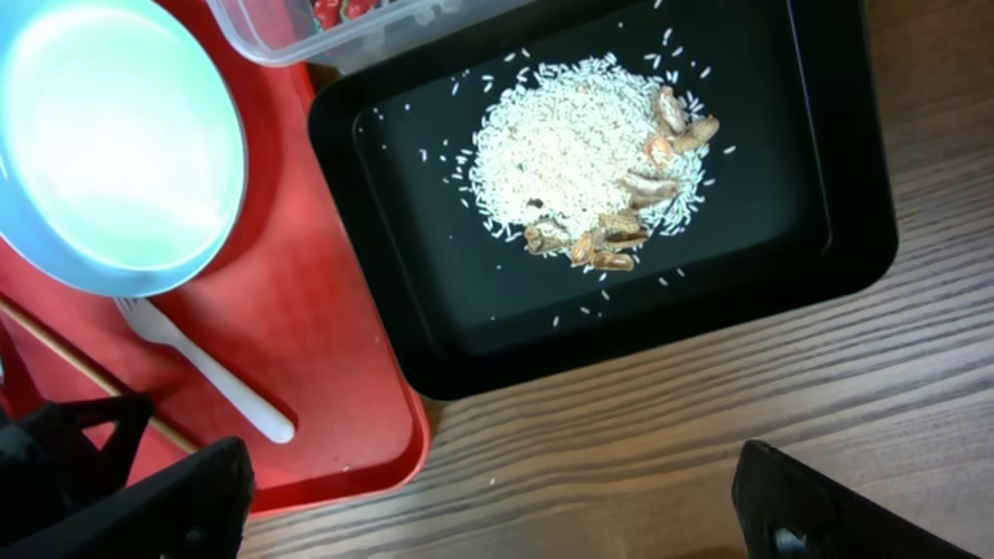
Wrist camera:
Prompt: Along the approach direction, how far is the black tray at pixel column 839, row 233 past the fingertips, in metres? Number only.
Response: 0.195

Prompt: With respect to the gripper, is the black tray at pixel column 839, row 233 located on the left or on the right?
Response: right

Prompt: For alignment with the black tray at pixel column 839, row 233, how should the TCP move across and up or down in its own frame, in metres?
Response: 0.193 right, then 0.022 down

